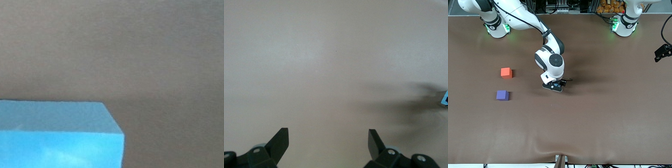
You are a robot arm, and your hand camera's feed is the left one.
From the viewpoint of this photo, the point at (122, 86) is 18.4 cm away.
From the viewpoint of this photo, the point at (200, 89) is 19.4 cm away.
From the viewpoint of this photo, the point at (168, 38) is 18.5 cm away.
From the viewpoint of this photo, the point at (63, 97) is 17.6 cm away.
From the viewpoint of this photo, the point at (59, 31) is 17.2 cm away.
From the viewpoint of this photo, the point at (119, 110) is 18.5 cm away.
